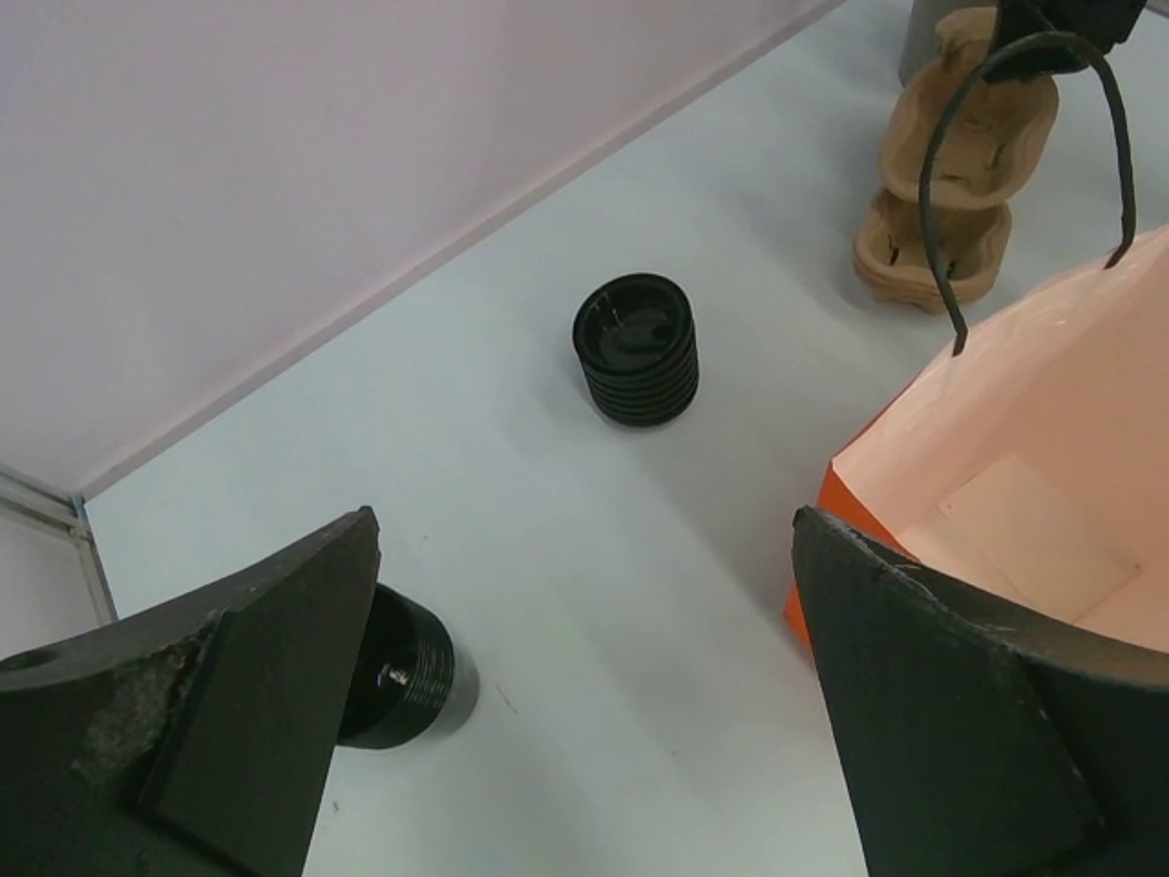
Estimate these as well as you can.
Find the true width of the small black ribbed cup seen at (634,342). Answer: 3 in
